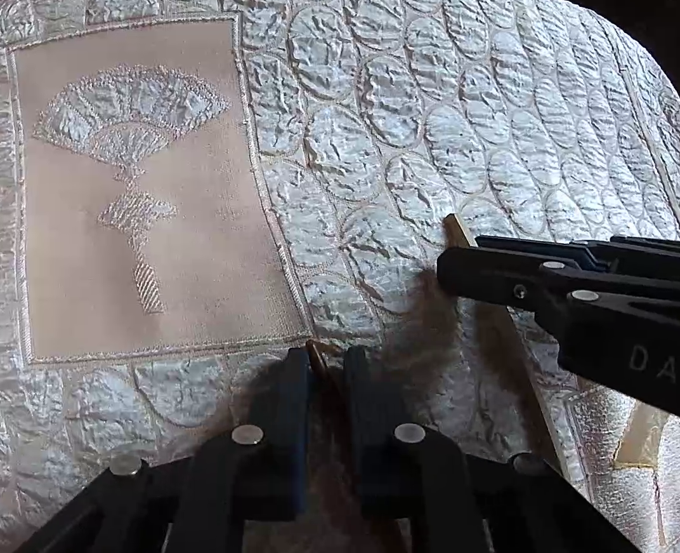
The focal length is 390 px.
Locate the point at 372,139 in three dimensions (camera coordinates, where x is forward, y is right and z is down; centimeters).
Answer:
(15.9, 1.4, -5.8)

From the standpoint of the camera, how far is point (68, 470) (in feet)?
0.296

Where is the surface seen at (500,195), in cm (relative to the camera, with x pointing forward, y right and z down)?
(17.1, 7.6, -3.8)

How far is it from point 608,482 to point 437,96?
0.656 feet

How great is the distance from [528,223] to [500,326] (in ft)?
0.188

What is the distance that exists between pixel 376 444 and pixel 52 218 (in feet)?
0.432

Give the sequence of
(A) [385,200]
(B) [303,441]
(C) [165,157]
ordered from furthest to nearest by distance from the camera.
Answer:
(A) [385,200]
(C) [165,157]
(B) [303,441]

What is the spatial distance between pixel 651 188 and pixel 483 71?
0.162m

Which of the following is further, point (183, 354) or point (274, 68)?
point (274, 68)

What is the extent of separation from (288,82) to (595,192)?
0.599 ft

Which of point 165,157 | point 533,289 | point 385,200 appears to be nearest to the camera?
point 533,289

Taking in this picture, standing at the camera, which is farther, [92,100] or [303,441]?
[92,100]

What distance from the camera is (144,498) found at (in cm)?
6.1

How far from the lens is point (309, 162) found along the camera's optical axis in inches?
5.87

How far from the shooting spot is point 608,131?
209 millimetres

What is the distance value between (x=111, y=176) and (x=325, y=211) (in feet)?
0.272

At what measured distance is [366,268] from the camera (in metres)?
0.140

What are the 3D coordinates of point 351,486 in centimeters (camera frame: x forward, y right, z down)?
(11.2, 0.4, 6.7)

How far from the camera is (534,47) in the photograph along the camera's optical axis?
18.1 centimetres

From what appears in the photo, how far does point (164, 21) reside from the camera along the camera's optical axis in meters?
0.119

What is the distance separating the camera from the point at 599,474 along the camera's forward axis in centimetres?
12.9

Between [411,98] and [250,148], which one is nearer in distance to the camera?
[250,148]

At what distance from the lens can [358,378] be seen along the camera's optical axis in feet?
0.345
